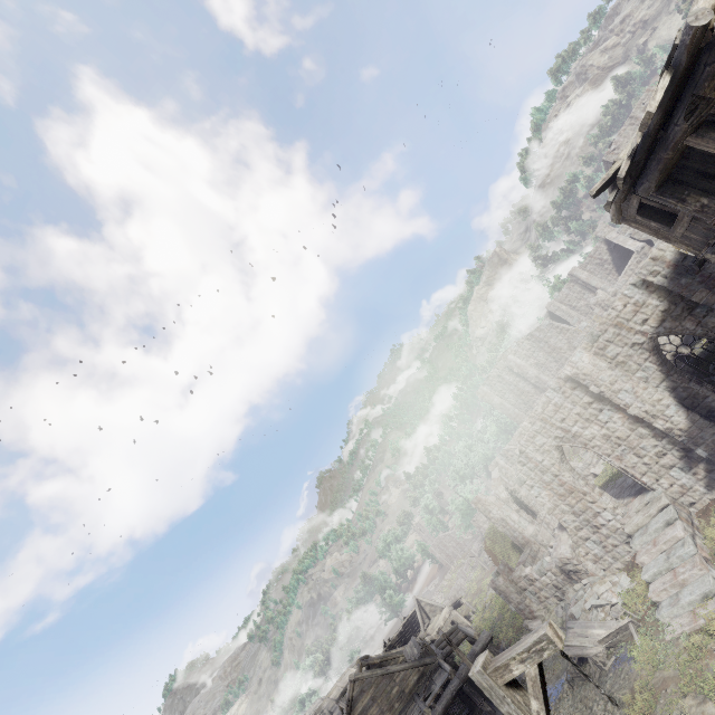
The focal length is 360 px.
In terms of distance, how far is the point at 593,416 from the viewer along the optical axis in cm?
1688

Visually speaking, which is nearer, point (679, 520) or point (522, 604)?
point (679, 520)

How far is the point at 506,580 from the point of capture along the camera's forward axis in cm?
2173

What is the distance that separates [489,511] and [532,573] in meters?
5.96

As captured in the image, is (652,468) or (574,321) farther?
(574,321)

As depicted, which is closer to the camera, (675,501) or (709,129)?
(709,129)

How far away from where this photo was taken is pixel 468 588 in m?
54.8

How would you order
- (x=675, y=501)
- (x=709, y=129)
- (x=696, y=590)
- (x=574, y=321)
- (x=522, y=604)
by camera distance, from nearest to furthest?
(x=709, y=129) → (x=696, y=590) → (x=675, y=501) → (x=522, y=604) → (x=574, y=321)

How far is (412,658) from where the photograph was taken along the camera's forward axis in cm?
2614

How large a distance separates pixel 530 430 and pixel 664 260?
956cm

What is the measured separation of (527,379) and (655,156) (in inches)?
1259

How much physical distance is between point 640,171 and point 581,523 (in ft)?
54.4

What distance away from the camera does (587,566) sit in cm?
1827

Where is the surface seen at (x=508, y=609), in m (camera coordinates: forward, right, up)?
(27.23, 11.53, -19.19)

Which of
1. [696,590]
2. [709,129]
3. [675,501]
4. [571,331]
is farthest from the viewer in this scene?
[571,331]

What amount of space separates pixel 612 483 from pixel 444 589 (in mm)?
65971

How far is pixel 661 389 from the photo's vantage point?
49.3ft

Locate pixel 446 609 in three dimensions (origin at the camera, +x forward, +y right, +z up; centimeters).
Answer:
(4272, 1061, -3010)

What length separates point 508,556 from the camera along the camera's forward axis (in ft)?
103

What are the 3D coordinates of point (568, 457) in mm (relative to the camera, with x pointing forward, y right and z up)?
(35250, 20764, -9859)

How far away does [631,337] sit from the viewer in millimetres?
15266

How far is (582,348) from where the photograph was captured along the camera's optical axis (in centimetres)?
1652

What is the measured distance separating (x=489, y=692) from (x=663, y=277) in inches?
618
